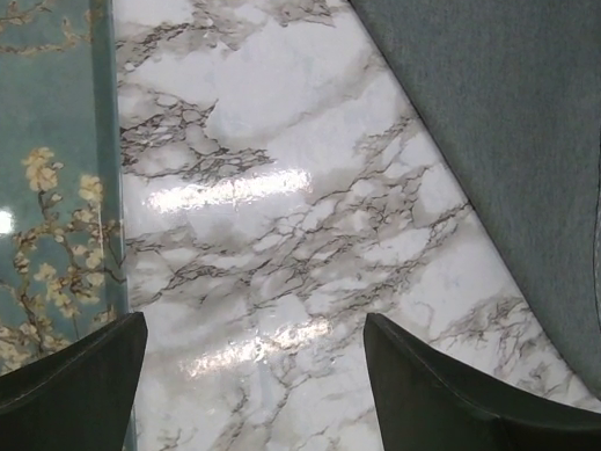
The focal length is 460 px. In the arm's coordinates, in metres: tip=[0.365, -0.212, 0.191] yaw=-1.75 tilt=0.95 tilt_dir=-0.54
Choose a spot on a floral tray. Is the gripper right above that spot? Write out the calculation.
Floral tray: pixel (11, 244)
Spot straight below the gripper: (152, 293)
Offset right in the picture ~ -0.082 m
Offset up in the picture ~ 0.032 m
Picture right, in the arm's axes = (cos(yaw), sin(yaw)) = (cos(-1.75), sin(-1.75)) = (-0.178, -0.984)
Picture up, in the arm's axes = (-sin(yaw), cos(yaw)) = (0.984, -0.178)
Move = offset right * picture right + offset up * picture up = -0.082 * (-0.178, -0.984) + 0.032 * (0.984, -0.178) = (0.046, 0.075) m
New position = tip + move = (0.365, -0.212) + (0.046, 0.075) = (0.411, -0.137) m
Length of the move = sqrt(0.046**2 + 0.075**2) = 0.088 m
Lined up (within 0.02 m)? 0.088 >= 0.02, so no
